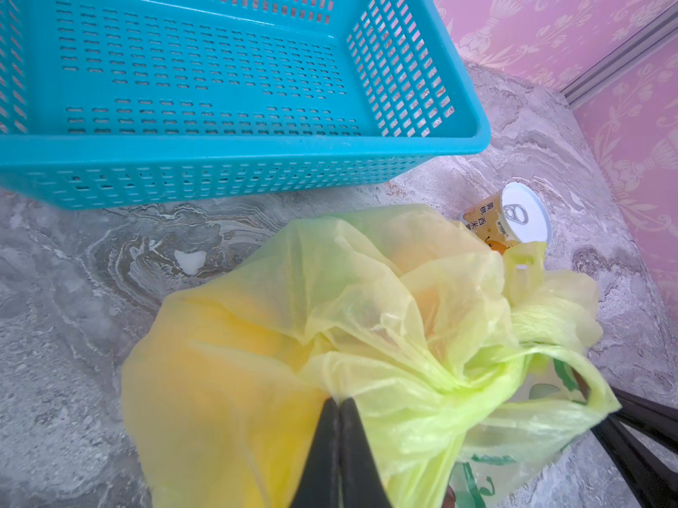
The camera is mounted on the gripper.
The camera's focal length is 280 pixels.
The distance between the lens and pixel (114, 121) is 219 mm.
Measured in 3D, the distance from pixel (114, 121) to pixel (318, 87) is 195 mm.
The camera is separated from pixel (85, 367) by 173 mm.
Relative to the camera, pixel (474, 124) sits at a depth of 239 mm.
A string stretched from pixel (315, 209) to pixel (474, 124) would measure 154 mm.
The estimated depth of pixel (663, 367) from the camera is 427 mm.
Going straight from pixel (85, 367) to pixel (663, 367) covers 696 mm.
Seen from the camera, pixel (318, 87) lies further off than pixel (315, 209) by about 44 mm.
